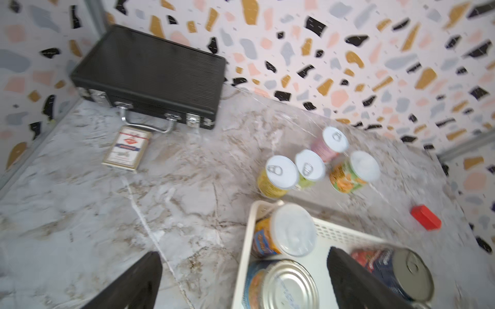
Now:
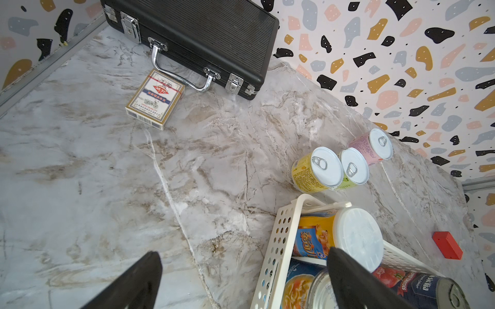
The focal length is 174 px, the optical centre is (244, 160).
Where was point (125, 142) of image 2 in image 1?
[106, 191]
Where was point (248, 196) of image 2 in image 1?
[219, 212]
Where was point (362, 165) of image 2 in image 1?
[317, 163]
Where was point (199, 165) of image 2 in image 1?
[171, 196]
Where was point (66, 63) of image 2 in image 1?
[53, 138]
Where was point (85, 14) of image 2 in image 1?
[66, 94]
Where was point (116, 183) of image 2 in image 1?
[101, 226]
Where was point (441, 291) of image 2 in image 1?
[396, 261]
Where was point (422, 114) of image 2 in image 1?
[374, 103]
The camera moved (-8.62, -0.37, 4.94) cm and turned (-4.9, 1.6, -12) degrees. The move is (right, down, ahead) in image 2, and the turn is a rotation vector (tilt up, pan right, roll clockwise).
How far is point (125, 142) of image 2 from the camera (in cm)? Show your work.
Match in image 1: (106, 191)
Lens distortion: small
Without the rotation = (106, 191) rotated by (4.9, -1.6, 12) degrees = (97, 146)
Disparity in x = 97 − 125 = -28 px
Pixels from centre = 97 − 244 = -147 px
Depth = (focal length × move right − pixels from centre × move ahead) ÷ disparity = (174 × (-8.62) − (-147) × 4.94) ÷ (-28) = (-1499.88 − (-726.18)) ÷ (-28) = -773.7 ÷ (-28) = 27.6 cm
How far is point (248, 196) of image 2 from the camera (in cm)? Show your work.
Match in image 1: (219, 212)
Lens distortion: small
Without the rotation = (219, 212) rotated by (4.9, -1.6, 12) degrees = (206, 190)
Disparity in x = 206 − 248 = -42 px
Pixels from centre = 206 − 244 = -38 px
Depth = (focal length × move right − pixels from centre × move ahead) ÷ disparity = (174 × (-8.62) − (-38) × 4.94) ÷ (-42) = (-1499.88 − (-187.72)) ÷ (-42) = -1312.16 ÷ (-42) = 31.2 cm
